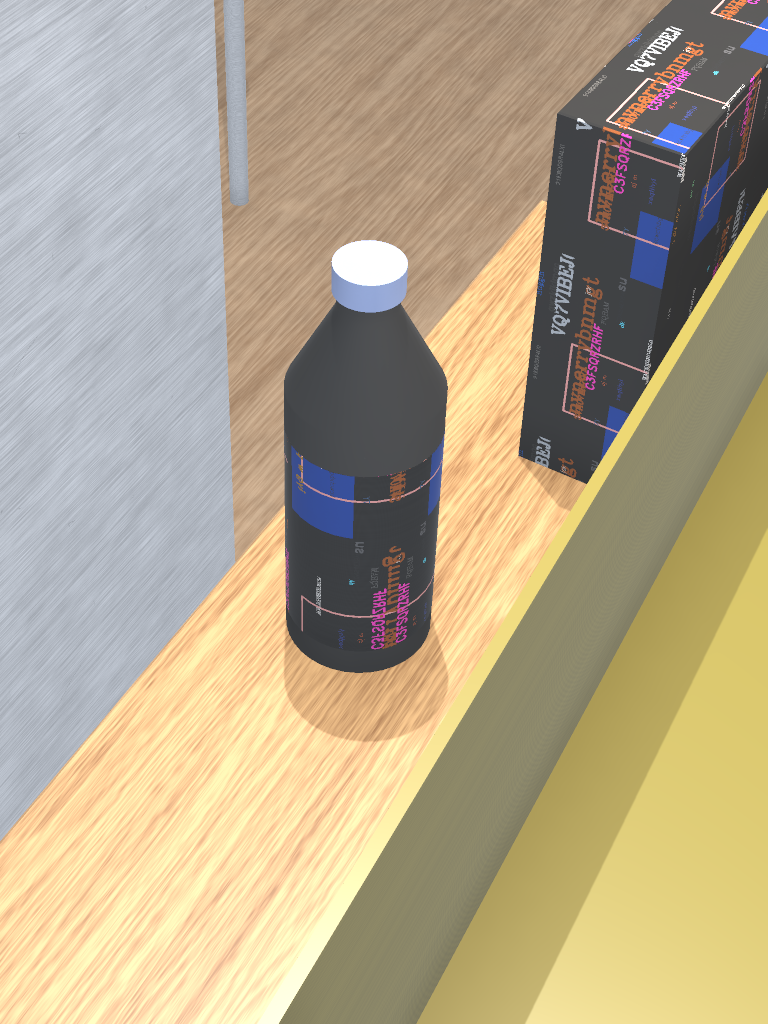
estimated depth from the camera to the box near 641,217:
799 millimetres.
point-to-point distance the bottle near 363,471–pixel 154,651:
719 millimetres.
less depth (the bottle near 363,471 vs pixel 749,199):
The bottle near 363,471.
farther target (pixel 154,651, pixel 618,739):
Pixel 154,651.
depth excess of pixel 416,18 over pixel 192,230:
1865 millimetres.
